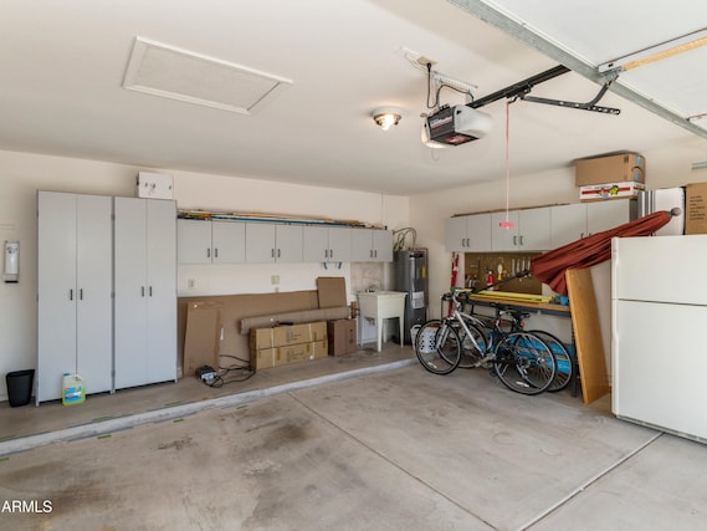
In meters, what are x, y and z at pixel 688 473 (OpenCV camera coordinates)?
(2.36, 1.46, 2.69)

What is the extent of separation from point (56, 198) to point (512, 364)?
5.25 meters

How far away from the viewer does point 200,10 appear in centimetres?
174

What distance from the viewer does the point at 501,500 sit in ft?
7.99

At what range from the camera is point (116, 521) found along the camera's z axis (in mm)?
2301

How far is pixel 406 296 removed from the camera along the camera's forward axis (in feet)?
20.8

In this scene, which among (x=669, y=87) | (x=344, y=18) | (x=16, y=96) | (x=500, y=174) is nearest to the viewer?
(x=344, y=18)

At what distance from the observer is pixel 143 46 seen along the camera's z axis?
203cm

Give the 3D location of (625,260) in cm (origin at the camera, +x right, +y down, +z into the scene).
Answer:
(247, -4, 347)

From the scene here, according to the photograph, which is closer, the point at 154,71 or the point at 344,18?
the point at 344,18

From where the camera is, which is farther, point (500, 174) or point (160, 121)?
point (500, 174)

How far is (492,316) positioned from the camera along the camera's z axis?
537 cm

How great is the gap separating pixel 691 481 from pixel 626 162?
2913mm

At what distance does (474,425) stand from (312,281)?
3.34m

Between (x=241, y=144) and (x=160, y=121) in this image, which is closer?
(x=160, y=121)

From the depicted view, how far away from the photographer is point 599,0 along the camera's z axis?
4.78ft

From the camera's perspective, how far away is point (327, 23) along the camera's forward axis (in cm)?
183

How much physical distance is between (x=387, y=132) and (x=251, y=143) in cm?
133

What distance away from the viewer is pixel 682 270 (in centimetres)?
312

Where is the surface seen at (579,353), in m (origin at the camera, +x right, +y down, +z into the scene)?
(2.31, 0.90, 3.91)

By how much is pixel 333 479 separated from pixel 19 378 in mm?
3407

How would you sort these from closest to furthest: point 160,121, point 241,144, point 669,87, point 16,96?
point 669,87 < point 16,96 < point 160,121 < point 241,144

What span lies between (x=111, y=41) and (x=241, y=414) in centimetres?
316
